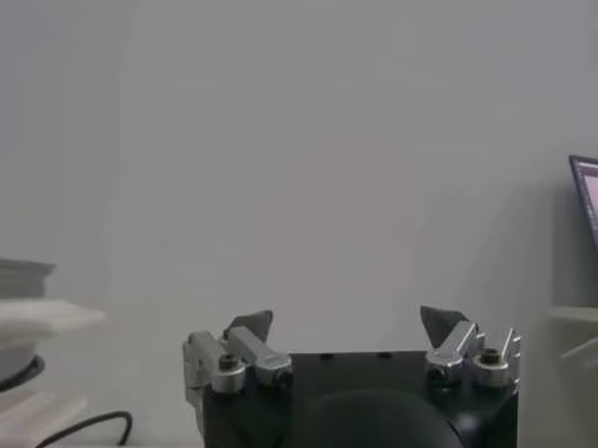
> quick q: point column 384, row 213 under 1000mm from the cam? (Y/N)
Y
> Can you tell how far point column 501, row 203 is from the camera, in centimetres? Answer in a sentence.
Point column 501, row 203 lies at roughly 63.2cm from the camera.
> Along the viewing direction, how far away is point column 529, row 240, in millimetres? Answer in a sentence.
From the lens, point column 529, row 240 is about 626mm away.
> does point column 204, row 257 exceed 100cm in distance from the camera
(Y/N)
N
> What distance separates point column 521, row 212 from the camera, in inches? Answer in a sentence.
Point column 521, row 212 appears at a camera distance of 24.9in.
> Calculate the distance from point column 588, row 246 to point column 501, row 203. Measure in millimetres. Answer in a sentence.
Between point column 588, row 246 and point column 501, row 203, the distance is 177mm.
